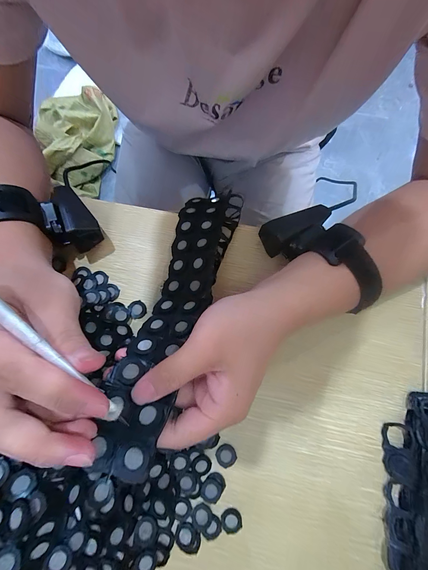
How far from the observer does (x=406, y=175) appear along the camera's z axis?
43.25 inches

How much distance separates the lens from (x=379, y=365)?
250mm

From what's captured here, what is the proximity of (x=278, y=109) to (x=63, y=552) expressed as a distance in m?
0.450

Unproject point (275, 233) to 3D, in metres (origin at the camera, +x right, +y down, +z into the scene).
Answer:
(0.062, -0.052, 0.250)

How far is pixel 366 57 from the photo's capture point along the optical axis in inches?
7.61

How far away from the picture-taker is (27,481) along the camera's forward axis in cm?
18.0

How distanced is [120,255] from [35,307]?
0.445 feet

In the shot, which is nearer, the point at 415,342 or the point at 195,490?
the point at 195,490

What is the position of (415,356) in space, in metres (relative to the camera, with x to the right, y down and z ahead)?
(0.205, 0.073, 0.253)

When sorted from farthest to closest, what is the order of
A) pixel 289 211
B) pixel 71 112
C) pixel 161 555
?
pixel 71 112 → pixel 289 211 → pixel 161 555

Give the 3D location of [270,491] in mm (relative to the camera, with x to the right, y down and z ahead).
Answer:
(52, 189, 229)

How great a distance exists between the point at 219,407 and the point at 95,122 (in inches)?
51.18

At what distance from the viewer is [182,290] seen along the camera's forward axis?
9.41 inches

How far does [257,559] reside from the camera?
0.218 meters

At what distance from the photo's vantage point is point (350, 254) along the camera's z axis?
0.200 metres

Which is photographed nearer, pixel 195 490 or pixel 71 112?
pixel 195 490

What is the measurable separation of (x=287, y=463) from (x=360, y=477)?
0.066 m

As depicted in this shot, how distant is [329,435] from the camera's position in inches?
9.28

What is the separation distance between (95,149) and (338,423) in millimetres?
1278

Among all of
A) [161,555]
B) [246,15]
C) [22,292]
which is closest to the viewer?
[22,292]

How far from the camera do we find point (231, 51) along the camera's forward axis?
21.0cm

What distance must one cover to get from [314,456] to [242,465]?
6.8cm

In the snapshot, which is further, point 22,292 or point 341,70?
point 341,70
